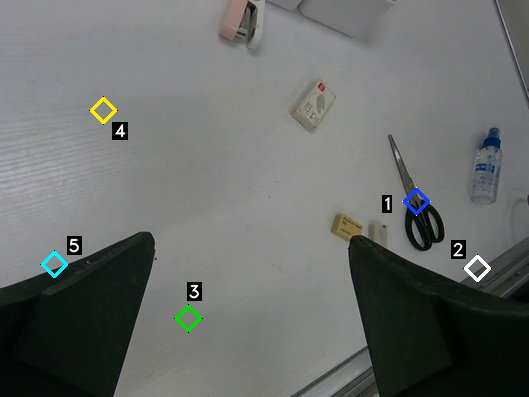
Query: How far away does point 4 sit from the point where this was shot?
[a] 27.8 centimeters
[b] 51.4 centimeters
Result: [a]
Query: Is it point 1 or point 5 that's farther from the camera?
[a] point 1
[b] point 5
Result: [a]
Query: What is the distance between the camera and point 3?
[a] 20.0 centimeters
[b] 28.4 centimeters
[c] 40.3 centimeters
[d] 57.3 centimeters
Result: [b]
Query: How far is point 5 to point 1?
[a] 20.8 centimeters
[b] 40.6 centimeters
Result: [b]
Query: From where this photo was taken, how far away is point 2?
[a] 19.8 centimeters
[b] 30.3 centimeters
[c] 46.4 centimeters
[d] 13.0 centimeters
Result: [c]
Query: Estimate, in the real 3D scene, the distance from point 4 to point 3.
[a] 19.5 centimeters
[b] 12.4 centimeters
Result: [a]
